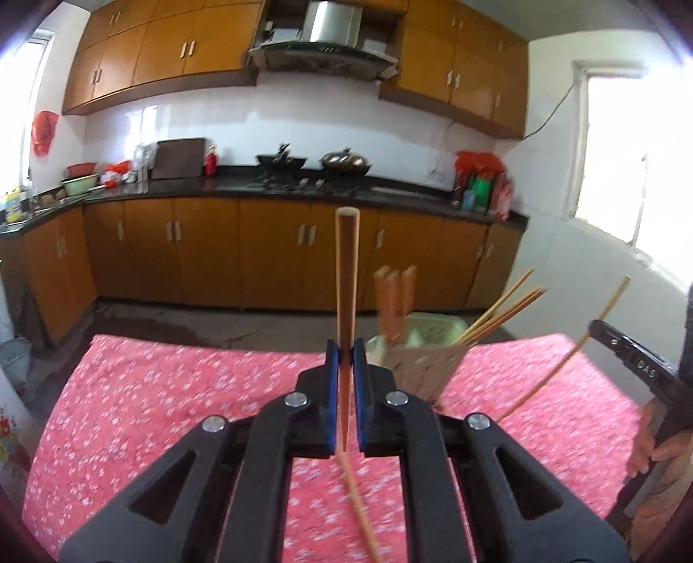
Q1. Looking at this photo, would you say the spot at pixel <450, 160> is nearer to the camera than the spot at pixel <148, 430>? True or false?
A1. false

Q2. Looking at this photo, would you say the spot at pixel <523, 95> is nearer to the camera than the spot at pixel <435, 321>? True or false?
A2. false

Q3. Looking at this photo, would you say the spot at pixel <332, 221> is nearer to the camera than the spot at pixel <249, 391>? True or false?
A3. false

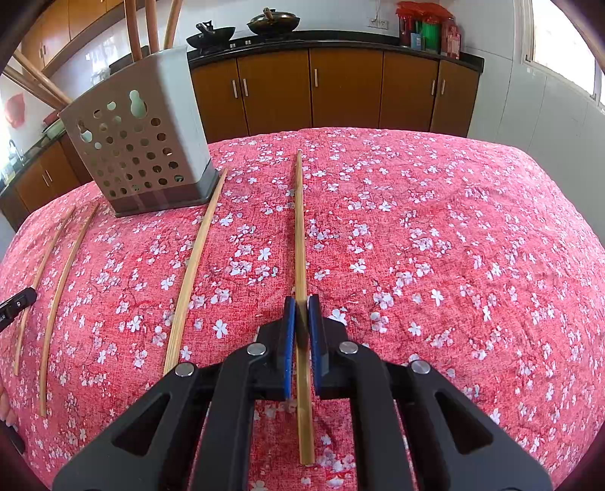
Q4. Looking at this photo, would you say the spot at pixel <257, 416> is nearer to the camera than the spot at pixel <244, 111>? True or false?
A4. true

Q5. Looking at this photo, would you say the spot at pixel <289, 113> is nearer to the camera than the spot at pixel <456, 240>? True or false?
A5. false

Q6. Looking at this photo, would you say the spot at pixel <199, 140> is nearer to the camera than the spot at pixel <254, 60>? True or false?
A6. true

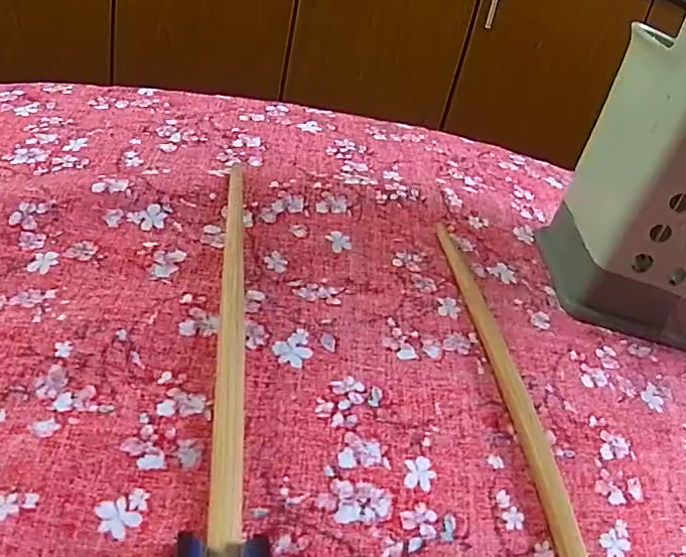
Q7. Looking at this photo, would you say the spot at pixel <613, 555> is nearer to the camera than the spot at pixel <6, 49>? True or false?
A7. true

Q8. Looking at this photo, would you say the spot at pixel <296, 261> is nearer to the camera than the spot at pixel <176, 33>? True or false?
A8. true

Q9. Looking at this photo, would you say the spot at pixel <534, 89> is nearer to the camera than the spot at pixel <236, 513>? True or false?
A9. false

